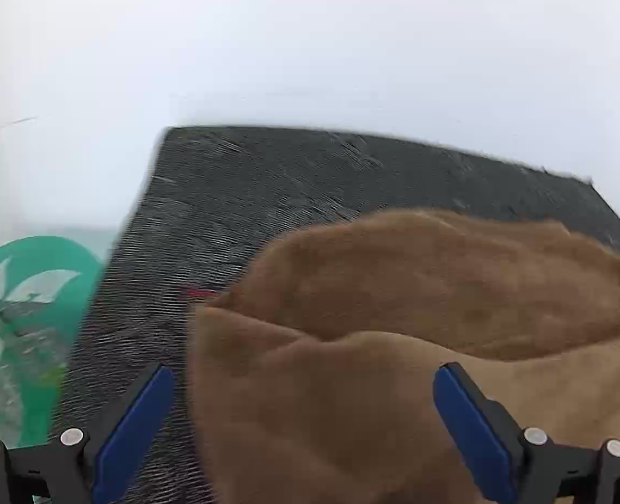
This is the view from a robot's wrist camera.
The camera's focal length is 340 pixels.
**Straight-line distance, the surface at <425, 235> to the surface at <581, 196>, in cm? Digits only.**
42.3

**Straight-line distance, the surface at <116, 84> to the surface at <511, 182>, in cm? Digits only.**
57.3

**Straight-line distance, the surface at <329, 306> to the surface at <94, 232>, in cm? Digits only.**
51.9

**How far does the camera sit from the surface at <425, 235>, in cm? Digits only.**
25.9

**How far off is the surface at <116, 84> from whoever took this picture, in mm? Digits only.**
366

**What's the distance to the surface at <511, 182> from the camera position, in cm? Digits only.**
40.4

